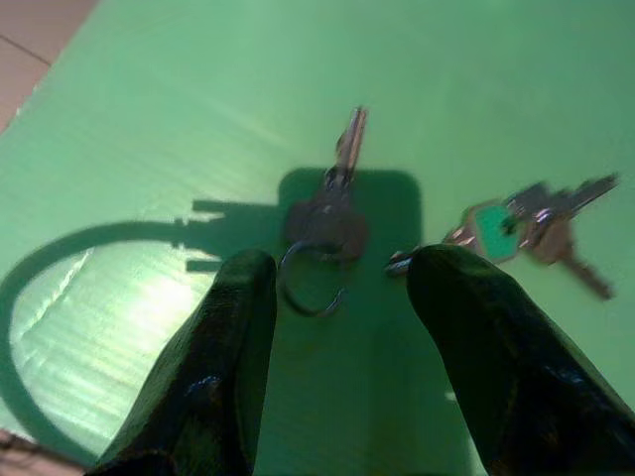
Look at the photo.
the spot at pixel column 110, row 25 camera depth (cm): 11.4
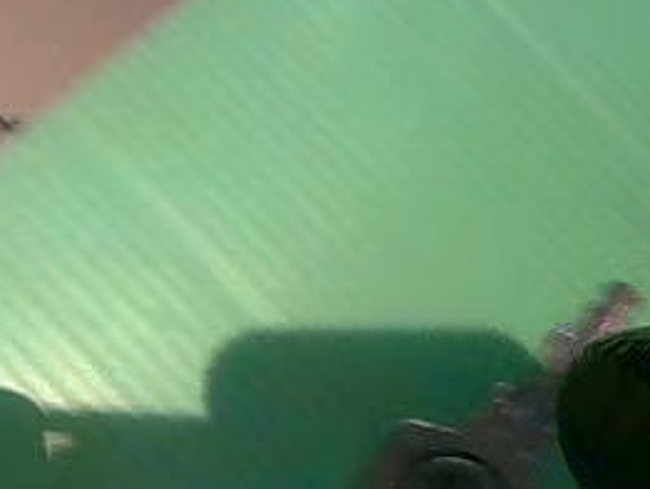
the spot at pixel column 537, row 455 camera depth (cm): 12.8
